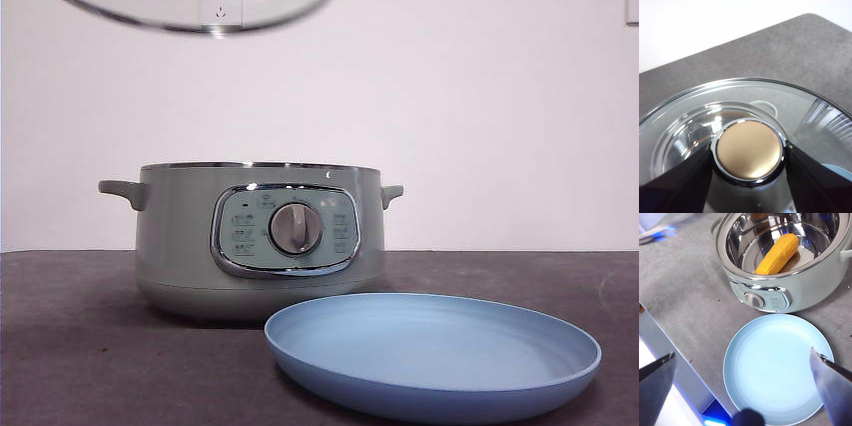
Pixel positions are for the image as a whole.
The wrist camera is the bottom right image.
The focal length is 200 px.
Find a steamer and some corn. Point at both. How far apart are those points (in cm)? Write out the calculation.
Steamer: pixel (785, 262), depth ≈ 40.4 cm
Corn: pixel (777, 254), depth ≈ 38.3 cm
Offset across the image ≈ 2.2 cm
Depth offset = 40.4 - 38.3 = 2.1 cm
Total distance = √(offset across the image² + depth offset²) = √(2.2² + 2.1²) = 3.0 cm
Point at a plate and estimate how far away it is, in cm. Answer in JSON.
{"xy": [776, 366], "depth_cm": 37.5}
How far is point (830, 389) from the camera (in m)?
0.11
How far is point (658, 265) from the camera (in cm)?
63.9
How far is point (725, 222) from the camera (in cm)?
40.1
